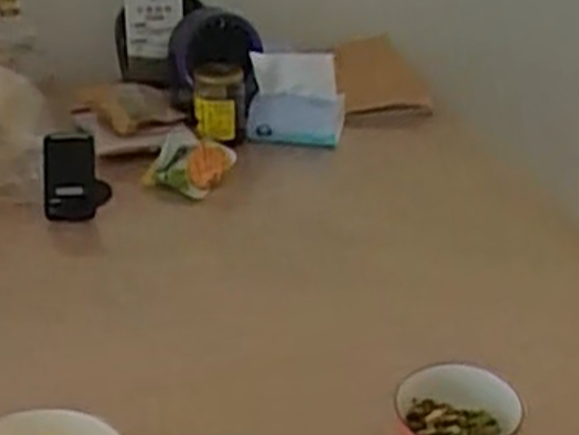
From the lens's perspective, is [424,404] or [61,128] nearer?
[424,404]

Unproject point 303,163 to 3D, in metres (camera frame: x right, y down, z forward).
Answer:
(0.019, -0.071, 1.328)

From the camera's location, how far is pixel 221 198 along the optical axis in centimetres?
126.2

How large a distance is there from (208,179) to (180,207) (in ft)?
0.320

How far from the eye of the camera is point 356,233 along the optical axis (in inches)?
48.01

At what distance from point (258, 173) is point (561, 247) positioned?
393 millimetres

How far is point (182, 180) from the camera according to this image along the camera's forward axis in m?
1.290

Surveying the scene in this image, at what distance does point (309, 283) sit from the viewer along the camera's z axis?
115.9 centimetres

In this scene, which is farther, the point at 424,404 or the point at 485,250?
the point at 485,250

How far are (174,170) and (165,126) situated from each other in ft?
0.326

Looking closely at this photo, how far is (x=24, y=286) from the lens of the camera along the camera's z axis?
1.207m

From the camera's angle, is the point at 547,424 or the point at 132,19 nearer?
the point at 547,424

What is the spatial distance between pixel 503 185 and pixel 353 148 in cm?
20.5

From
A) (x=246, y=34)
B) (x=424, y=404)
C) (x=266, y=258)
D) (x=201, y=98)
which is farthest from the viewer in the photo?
(x=246, y=34)

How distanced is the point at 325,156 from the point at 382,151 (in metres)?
0.078

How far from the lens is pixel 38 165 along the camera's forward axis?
1.202 m

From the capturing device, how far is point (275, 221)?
47.76 inches

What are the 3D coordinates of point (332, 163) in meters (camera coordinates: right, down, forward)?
(0.058, -0.071, 1.323)

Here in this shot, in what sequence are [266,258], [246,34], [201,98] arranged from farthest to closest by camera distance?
[246,34] → [201,98] → [266,258]

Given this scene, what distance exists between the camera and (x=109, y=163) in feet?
4.402

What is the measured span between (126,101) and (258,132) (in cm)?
18.6

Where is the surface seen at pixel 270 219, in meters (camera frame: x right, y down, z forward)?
(-0.023, 0.003, 1.199)

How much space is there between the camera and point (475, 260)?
47.55 inches
